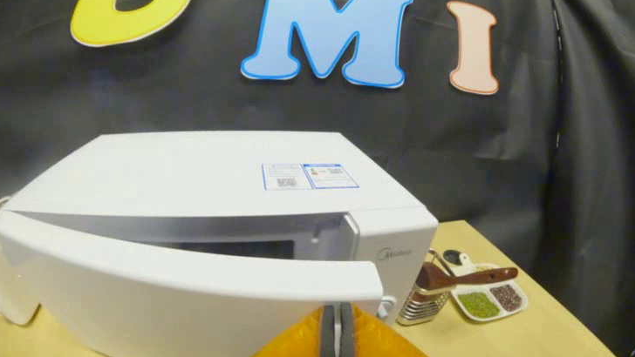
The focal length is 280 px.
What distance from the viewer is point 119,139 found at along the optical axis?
358 millimetres

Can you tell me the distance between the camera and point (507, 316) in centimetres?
38.2

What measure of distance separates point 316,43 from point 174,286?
553mm

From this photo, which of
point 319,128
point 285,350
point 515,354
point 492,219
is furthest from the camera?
point 492,219

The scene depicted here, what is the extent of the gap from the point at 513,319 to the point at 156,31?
3.082 feet

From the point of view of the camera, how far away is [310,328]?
11.1 centimetres

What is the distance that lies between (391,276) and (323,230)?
8.4 centimetres

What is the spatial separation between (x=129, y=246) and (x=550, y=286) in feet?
3.78

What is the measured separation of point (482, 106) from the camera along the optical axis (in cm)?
64.8

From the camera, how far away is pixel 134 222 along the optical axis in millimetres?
177

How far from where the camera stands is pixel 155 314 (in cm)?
12.6

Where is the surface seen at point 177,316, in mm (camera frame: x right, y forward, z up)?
(-82, 128, -89)

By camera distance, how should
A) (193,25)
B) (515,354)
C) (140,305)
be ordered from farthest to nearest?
(193,25) > (515,354) > (140,305)

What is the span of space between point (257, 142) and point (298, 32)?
0.30m

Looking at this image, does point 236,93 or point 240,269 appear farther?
point 236,93

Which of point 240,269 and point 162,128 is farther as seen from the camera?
point 162,128

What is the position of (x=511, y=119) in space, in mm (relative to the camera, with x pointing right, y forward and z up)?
(575, 669, 204)

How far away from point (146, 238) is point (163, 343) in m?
0.09

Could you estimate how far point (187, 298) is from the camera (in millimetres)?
123

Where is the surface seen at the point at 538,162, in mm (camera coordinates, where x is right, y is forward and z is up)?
(727, 708, 65)

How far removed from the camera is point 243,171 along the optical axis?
0.28 meters

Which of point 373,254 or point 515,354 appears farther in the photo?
point 515,354

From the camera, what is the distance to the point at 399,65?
1.894 feet
